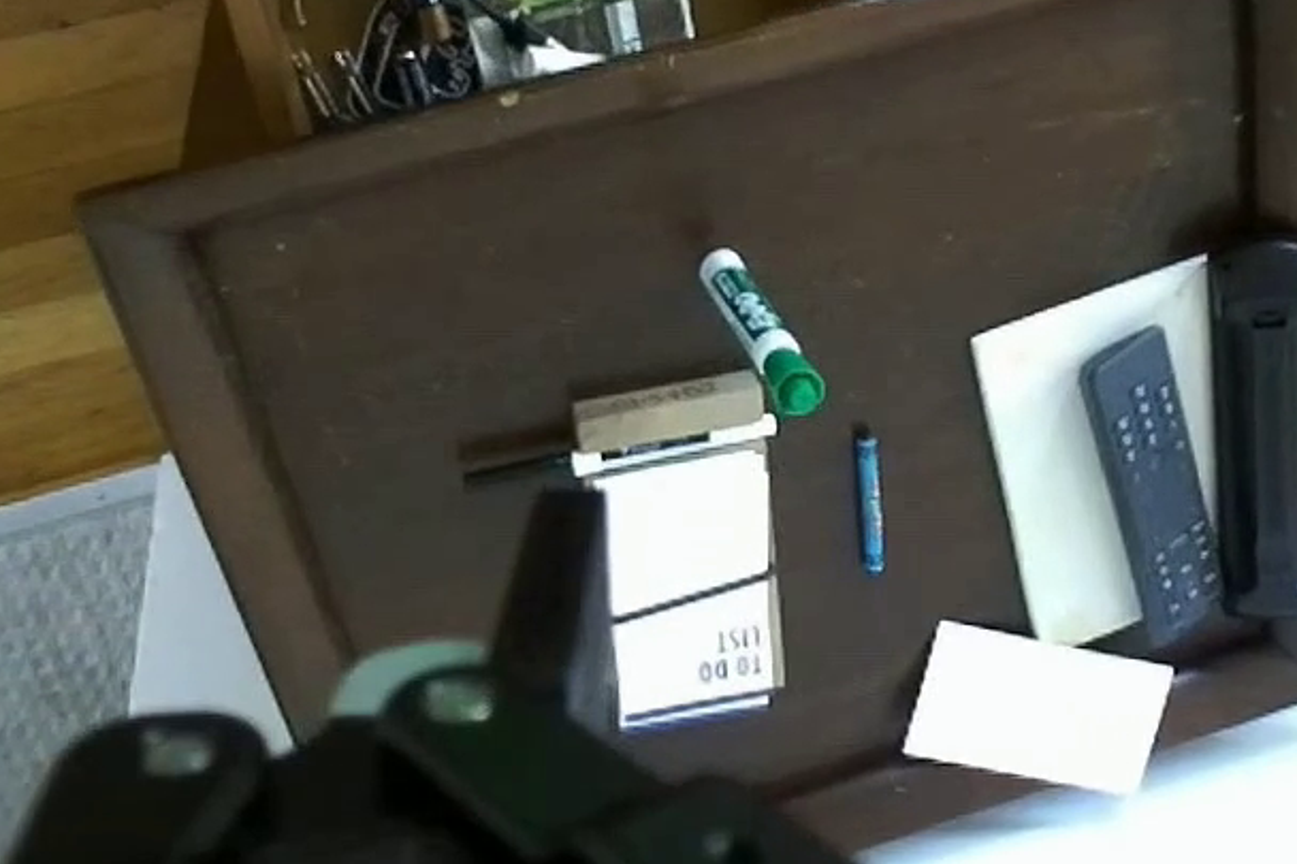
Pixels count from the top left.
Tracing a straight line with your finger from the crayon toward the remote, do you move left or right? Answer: right
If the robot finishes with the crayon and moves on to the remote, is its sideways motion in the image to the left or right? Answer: right
